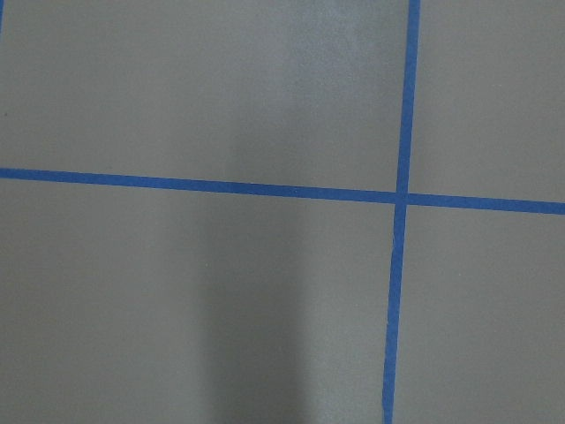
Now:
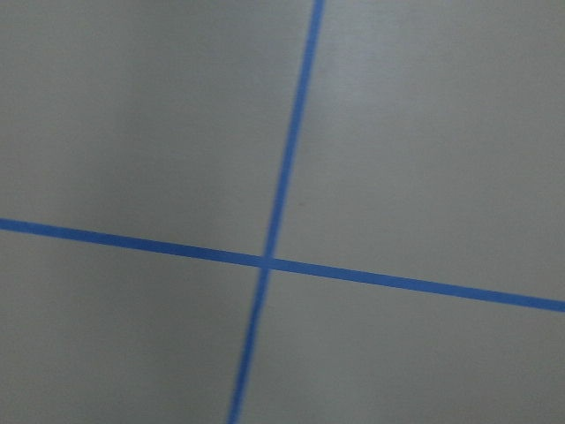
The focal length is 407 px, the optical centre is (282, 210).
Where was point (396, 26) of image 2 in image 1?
out of view
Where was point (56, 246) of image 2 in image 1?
out of view
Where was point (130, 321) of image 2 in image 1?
out of view
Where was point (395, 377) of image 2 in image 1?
[247, 286]
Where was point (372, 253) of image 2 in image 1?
[198, 163]
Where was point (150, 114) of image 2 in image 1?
out of view
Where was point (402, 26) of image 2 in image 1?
out of view
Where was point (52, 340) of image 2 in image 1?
out of view
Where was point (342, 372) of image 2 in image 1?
[190, 288]
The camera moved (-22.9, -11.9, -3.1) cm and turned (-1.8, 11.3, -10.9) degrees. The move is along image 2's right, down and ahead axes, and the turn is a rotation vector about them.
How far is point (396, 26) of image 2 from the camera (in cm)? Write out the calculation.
Match in image 1: out of view, so can't triangulate
Depth: about 39.0 cm
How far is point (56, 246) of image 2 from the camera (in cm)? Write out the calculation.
Match in image 1: out of view, so can't triangulate
Depth: about 35.7 cm
